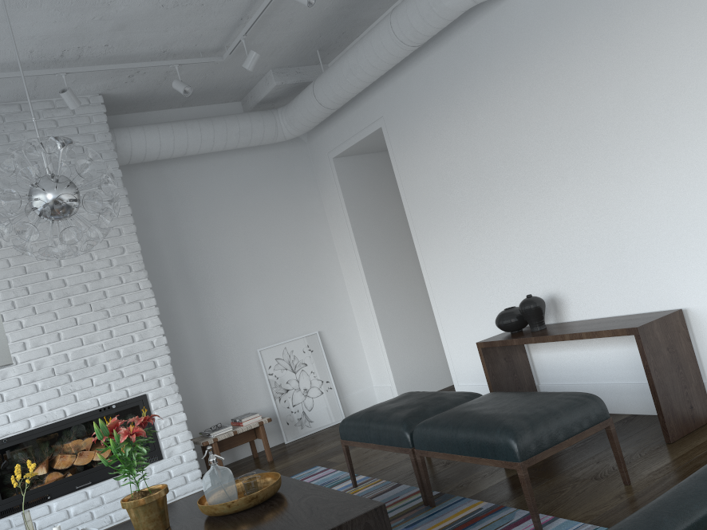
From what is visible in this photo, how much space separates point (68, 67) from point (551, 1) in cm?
329

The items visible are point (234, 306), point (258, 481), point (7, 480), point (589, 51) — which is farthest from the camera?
point (234, 306)

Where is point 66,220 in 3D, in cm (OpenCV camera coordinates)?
(-129, -20, 322)

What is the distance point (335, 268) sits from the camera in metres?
7.05

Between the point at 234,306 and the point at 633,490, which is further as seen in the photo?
the point at 234,306

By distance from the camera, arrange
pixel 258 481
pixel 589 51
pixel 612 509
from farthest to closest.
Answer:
pixel 589 51 → pixel 258 481 → pixel 612 509

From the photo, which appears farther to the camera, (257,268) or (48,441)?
(257,268)

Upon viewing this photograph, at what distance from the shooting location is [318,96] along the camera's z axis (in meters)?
5.84

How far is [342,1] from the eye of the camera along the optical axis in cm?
510

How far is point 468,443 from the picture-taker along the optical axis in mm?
3250

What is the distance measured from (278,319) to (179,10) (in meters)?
3.05

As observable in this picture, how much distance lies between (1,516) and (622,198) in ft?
14.9

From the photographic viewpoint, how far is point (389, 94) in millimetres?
5736

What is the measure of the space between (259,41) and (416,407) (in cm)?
313

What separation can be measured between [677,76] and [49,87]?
168 inches

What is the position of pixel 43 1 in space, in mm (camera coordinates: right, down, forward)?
(-1745, -1484, 4004)

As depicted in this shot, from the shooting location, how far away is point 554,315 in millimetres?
4699

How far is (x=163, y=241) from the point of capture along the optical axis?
6296 millimetres

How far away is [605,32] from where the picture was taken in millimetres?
3869

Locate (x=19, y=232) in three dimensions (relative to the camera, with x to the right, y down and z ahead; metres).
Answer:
(-1.39, -0.14, 2.98)

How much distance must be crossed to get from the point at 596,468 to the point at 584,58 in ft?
7.45

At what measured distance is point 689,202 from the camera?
3.67 m

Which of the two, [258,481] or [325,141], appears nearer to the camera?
[258,481]
